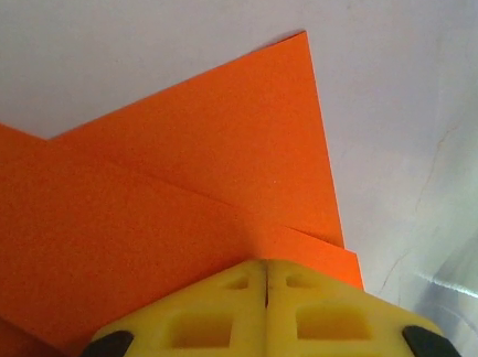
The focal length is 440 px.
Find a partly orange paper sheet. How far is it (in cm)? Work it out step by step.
Location: (59, 240)
Edges: (99, 325), (152, 179)
Apparent span = √((152 - 99)² + (325 - 179)²) = 155 px
Real span ≈ 2.3 cm
Distance from the camera = focal length × real span / apparent span = 440 × 2.3 / 155 = 6.5 cm
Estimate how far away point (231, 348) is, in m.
0.061
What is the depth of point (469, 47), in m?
0.188
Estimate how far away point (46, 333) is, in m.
0.060
